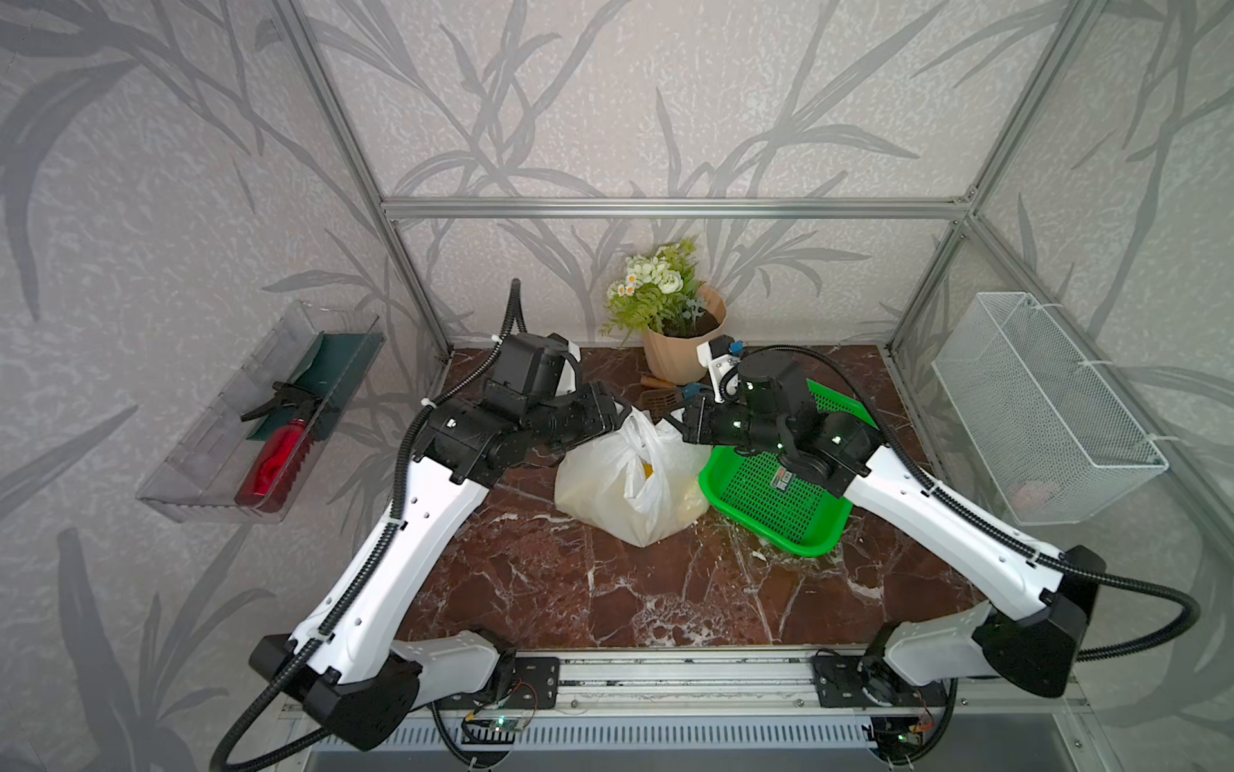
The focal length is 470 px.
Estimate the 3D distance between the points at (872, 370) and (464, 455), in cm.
105.7
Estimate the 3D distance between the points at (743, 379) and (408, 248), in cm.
86.1
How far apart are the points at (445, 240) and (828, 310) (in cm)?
92.0
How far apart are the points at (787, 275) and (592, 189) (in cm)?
48.9
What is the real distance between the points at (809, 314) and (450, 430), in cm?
99.3
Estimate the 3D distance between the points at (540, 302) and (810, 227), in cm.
65.1
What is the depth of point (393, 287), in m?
1.040
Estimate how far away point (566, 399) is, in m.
0.578
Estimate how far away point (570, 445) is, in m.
0.598
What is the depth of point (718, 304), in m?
1.091
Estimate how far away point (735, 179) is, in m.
0.946
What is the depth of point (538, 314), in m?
1.202
